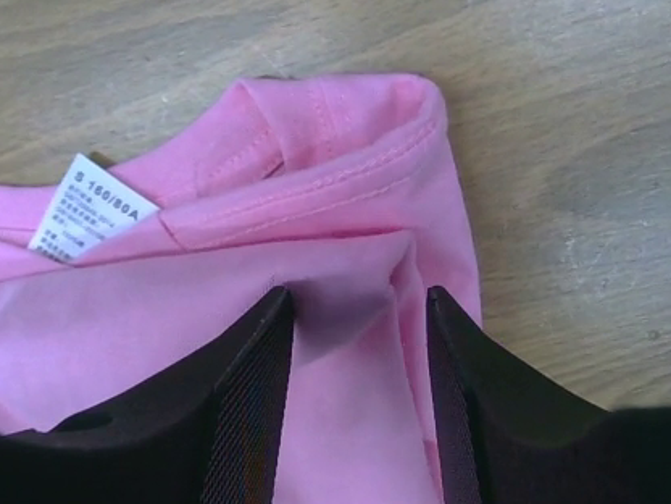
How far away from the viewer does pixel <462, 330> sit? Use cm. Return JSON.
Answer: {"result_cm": 11.6}
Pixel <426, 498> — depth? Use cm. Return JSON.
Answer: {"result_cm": 19.1}
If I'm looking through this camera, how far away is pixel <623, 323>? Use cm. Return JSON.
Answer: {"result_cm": 17.6}
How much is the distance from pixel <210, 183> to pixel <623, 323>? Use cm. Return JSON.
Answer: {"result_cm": 12.5}
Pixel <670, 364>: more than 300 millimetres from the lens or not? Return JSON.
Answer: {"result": false}
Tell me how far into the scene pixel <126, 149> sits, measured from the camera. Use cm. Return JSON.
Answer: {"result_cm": 19.1}
